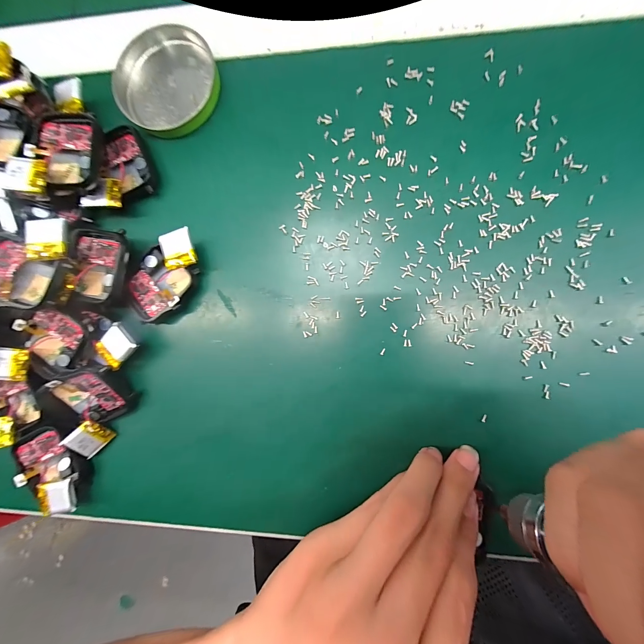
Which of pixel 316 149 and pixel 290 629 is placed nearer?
pixel 290 629

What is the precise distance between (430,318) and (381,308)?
0.093 ft

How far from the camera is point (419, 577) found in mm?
112

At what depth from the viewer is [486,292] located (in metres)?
0.162

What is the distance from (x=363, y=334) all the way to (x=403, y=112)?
0.134 meters

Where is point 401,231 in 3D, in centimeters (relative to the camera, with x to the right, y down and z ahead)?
(4.7, -5.3, 16.9)

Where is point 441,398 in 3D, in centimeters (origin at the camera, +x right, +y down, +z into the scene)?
(6.8, 4.3, 16.3)

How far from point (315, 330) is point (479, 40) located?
7.71 inches

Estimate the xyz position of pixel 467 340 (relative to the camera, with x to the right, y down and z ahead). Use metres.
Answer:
(0.082, 0.010, 0.162)

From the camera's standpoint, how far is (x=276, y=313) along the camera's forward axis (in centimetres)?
17.7

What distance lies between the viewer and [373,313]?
16.9cm

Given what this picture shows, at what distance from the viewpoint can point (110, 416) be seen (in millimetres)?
181

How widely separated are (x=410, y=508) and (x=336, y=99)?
0.222 metres

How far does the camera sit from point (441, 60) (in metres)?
0.170

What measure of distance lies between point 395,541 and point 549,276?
0.510 ft

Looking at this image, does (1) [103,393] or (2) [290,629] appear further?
(1) [103,393]

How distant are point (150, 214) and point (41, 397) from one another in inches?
5.16

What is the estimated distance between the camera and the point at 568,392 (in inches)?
6.09

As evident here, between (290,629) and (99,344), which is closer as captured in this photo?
(290,629)

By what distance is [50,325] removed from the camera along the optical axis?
16.8cm

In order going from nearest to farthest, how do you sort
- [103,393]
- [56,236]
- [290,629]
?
[290,629] → [56,236] → [103,393]

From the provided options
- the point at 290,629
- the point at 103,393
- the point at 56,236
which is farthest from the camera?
the point at 103,393

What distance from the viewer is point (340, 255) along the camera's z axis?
17.2 cm
